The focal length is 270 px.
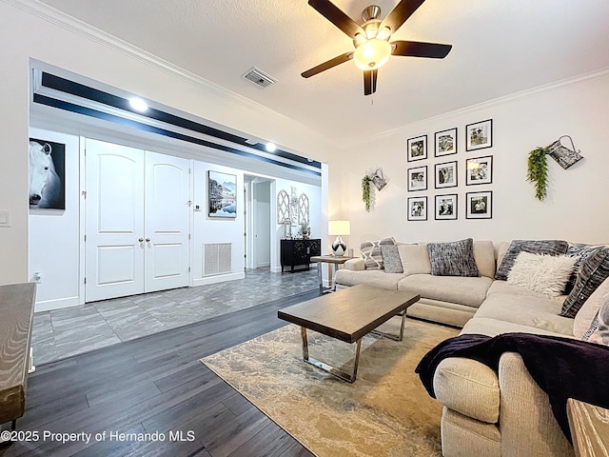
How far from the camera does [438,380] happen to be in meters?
1.15

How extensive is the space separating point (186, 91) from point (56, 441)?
2.93 meters

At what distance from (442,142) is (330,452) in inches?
157

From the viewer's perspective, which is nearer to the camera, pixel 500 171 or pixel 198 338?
pixel 198 338

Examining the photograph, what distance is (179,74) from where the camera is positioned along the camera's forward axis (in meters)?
2.76

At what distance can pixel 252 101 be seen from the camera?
11.1ft

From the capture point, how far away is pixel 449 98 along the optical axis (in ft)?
11.0

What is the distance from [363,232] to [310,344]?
2.77 meters

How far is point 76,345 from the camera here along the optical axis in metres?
2.40

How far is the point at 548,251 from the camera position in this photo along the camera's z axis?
2648 millimetres

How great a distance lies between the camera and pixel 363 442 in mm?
1323

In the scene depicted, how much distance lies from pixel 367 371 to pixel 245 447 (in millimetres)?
994

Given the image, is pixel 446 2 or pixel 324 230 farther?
pixel 324 230

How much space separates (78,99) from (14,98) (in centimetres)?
149

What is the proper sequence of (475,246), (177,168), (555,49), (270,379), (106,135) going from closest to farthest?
(270,379) < (555,49) < (475,246) < (106,135) < (177,168)

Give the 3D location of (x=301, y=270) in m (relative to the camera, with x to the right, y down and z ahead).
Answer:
(-0.08, 1.06, 6.68)

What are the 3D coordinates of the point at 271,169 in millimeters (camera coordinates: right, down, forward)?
(-793, -1413, 6453)

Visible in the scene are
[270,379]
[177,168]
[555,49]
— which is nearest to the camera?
[270,379]

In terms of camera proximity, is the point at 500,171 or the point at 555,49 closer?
the point at 555,49

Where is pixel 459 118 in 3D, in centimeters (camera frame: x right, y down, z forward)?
(217, -155, 376)

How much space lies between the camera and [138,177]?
4281mm

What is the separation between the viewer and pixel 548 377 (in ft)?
3.02

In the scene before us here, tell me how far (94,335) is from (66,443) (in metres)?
1.55
